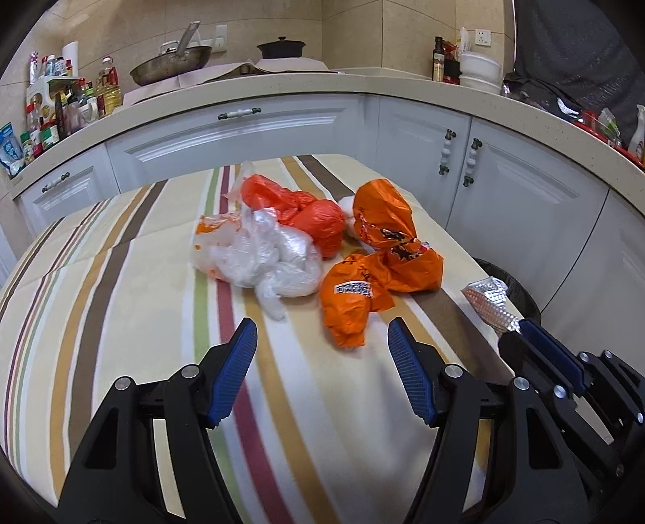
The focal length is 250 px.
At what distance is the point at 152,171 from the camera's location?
0.53m

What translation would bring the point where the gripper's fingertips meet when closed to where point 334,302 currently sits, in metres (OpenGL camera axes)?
(0.006, 0.012, -0.005)

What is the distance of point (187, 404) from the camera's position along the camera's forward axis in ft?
0.19

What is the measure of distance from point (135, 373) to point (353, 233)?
0.684ft

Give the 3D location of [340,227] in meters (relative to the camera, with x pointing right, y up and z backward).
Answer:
(0.013, 0.026, -0.195)

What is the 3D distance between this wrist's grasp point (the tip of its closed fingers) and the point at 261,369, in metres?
0.05

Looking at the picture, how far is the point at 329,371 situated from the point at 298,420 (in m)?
0.04

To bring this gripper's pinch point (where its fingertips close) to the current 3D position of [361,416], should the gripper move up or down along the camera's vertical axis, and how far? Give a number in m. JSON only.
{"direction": "down", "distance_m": 0.048}

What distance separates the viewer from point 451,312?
0.539 ft

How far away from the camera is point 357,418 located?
11.2cm

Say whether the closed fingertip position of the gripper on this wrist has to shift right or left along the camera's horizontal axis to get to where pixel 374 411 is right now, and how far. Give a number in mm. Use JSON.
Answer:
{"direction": "right", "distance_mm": 28}

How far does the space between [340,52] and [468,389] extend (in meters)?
1.25

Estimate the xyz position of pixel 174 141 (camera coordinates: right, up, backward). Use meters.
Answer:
(-0.395, 0.317, -0.518)

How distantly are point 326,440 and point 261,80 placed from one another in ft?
2.35

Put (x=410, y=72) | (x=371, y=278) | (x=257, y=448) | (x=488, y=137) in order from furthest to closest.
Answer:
(x=410, y=72), (x=488, y=137), (x=371, y=278), (x=257, y=448)

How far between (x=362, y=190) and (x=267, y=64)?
787 millimetres

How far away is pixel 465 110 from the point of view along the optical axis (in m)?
0.40

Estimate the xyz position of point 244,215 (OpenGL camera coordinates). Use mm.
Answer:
(-64, 37, -192)

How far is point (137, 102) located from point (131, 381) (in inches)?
28.36

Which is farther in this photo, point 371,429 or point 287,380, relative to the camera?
point 287,380

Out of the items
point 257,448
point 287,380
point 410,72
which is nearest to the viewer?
point 257,448

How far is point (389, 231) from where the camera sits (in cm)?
16.9

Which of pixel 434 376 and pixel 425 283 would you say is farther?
pixel 425 283

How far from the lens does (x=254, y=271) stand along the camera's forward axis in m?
0.16

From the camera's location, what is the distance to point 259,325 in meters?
0.16

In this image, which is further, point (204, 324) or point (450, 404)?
point (204, 324)

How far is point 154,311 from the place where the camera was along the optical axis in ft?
0.53
